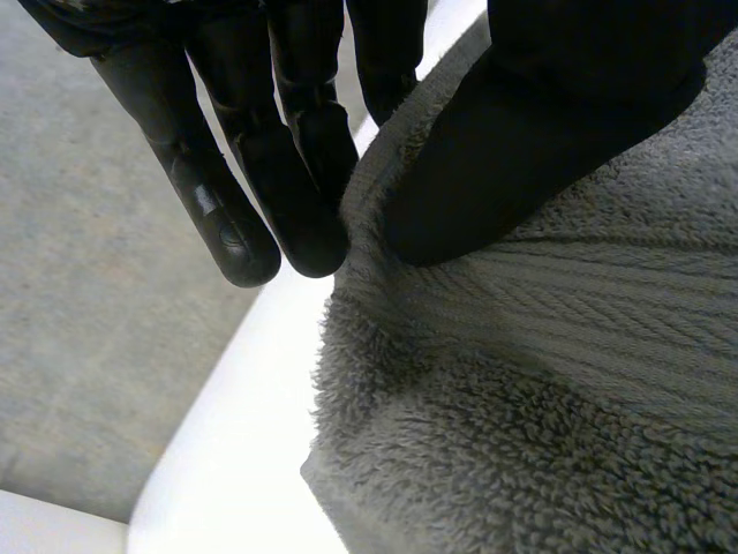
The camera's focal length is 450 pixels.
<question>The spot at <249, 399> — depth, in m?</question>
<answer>The depth is 0.419 meters.</answer>
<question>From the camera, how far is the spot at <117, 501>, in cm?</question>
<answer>The depth is 53.5 centimeters.</answer>
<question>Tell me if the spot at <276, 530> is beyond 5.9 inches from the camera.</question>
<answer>yes</answer>
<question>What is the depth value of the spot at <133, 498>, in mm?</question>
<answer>That's 542 millimeters.</answer>
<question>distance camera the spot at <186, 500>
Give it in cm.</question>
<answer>I'd estimate 41.7 centimeters.</answer>
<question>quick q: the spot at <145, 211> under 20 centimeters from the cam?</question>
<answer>no</answer>
